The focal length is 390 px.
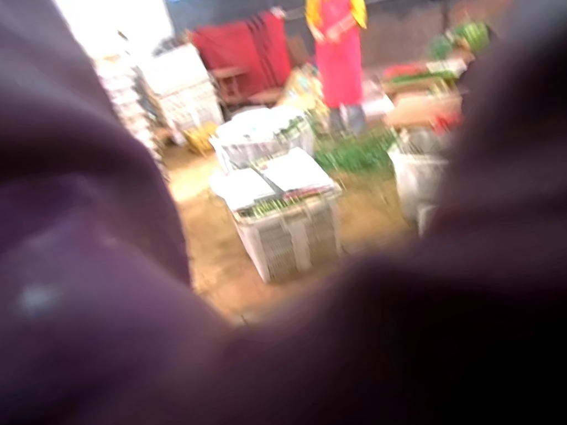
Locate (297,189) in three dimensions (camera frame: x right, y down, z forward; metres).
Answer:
(0.056, -0.098, 1.604)

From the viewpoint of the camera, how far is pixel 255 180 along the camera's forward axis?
182.1 centimetres

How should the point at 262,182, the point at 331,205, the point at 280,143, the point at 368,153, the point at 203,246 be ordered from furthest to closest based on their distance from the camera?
the point at 368,153
the point at 280,143
the point at 203,246
the point at 262,182
the point at 331,205

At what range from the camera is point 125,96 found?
7.285 feet

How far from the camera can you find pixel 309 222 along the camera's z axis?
1.63m

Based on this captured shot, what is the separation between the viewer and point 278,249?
5.379 feet

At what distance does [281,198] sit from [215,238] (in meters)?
0.82

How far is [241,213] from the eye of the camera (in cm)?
158.4

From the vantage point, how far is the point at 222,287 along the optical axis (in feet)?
5.73

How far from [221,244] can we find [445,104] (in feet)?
5.38

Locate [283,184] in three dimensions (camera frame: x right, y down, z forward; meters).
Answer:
(-0.001, -0.124, 1.721)

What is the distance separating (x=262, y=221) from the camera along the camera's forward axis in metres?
1.60

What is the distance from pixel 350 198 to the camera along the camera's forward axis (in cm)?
244.2

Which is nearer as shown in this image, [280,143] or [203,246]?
[203,246]

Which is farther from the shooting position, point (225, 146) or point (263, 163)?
point (225, 146)

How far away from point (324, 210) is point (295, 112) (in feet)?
4.38

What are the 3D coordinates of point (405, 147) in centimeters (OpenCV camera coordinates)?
(67.3, -35.7, 212.0)

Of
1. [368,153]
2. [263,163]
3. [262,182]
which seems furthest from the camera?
[368,153]

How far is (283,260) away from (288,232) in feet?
0.43

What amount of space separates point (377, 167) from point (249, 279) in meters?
1.31

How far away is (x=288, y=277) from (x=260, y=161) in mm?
656

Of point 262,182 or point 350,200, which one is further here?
point 350,200

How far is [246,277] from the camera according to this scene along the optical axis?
70.40 inches
